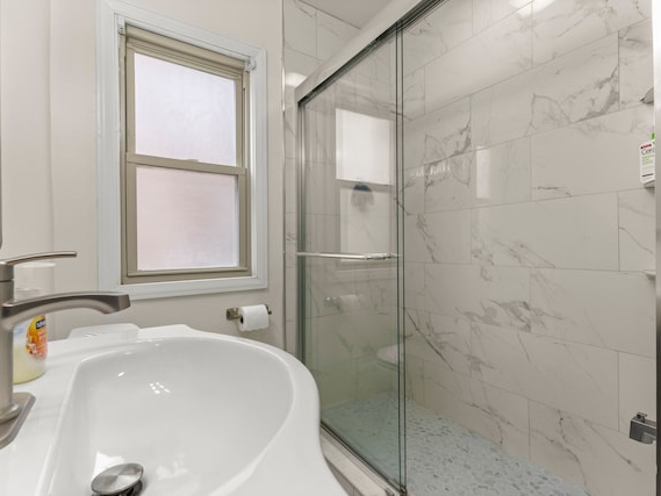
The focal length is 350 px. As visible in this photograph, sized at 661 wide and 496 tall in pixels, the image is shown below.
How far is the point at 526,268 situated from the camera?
1.44m

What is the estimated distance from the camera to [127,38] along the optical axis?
121cm

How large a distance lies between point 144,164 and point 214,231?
0.36 meters

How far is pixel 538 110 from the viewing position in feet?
4.58

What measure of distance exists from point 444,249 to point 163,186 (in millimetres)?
1312

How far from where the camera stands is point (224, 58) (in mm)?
1389

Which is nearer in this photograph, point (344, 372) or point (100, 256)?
point (100, 256)

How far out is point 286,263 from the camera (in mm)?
1549

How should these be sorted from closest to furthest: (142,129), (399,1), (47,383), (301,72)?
1. (47,383)
2. (399,1)
3. (142,129)
4. (301,72)

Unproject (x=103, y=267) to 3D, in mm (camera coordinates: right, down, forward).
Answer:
(-737, 64, 1109)

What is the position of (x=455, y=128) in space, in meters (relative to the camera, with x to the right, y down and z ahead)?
(0.60, -0.58, 1.69)

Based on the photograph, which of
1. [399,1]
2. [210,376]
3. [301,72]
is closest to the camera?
[210,376]

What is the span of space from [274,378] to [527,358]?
1.21m

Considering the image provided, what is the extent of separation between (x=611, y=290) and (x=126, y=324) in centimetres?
159

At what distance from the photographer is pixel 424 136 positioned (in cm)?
184

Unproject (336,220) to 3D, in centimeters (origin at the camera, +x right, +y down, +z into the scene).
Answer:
(2, -11, 140)

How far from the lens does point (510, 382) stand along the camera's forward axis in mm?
1493

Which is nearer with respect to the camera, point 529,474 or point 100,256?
point 100,256

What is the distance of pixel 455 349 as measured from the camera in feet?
5.60

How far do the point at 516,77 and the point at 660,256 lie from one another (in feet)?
3.71

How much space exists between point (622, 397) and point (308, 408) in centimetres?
124

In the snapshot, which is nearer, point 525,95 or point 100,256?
point 100,256

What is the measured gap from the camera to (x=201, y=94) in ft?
4.62
